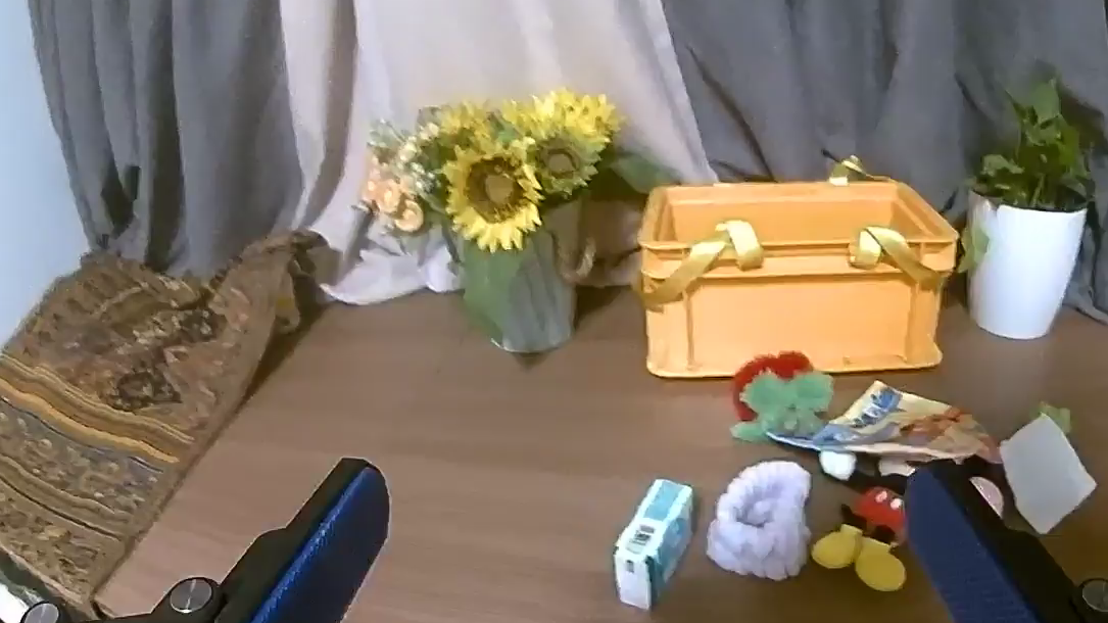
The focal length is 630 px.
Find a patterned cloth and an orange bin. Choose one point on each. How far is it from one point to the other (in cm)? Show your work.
Patterned cloth: at (117, 422), depth ≈ 51.3 cm
Orange bin: at (826, 270), depth ≈ 54.0 cm
Difference across the image ≈ 77.7 cm
Depth difference = 54.0 - 51.3 = 2.7 cm
Total distance = √(difference across the image² + depth difference²) = √(77.7² + 2.7²) = 77.7 cm
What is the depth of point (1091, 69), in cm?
55.2
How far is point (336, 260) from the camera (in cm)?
81.4
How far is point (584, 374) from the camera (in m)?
0.631
